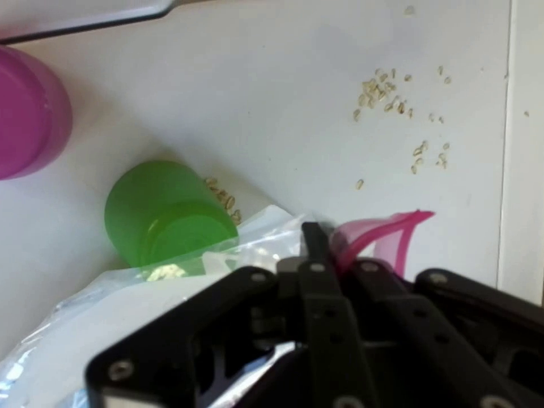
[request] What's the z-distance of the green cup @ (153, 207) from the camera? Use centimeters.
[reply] 20.9 centimeters.
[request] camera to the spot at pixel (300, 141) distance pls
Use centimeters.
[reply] 33.0 centimeters.
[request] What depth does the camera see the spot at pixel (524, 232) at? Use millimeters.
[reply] 495 millimeters.
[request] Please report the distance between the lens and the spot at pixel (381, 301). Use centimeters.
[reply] 10.6 centimeters.
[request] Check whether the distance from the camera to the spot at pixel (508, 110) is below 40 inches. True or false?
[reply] True.
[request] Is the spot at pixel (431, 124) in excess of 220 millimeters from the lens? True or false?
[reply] True.
